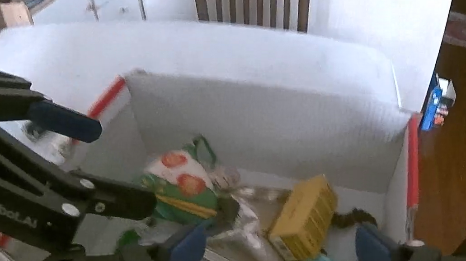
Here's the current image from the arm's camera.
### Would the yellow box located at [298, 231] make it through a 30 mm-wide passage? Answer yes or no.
No.

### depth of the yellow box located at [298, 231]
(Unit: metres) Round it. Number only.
0.24

